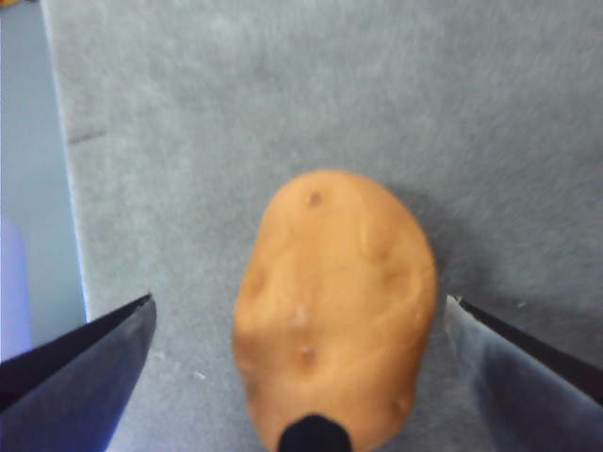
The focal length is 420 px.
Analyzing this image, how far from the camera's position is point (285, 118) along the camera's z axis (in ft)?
0.63

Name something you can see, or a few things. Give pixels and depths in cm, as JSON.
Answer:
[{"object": "table", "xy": [284, 93], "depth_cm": 19.6}, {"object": "potato", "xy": [334, 301], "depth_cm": 11.7}]

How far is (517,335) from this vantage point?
10.6 cm

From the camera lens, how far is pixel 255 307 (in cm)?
12.5

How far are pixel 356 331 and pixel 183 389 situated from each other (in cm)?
9.2

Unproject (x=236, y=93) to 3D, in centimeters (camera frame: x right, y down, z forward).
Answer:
(-3.4, -6.2, 20.0)

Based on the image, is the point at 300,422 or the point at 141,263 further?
the point at 141,263

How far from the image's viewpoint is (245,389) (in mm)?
131

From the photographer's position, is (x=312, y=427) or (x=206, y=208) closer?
(x=312, y=427)

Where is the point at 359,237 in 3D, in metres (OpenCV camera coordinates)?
(0.015, 0.004, 0.123)

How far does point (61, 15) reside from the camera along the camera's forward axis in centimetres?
22.8

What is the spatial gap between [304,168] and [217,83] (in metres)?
0.06

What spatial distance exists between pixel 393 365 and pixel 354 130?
0.11m

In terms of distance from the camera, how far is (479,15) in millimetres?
193

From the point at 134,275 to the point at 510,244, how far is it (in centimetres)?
15.6

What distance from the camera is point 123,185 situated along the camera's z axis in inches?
7.75

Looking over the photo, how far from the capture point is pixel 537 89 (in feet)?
0.59

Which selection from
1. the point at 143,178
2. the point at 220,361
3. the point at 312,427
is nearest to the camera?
the point at 312,427
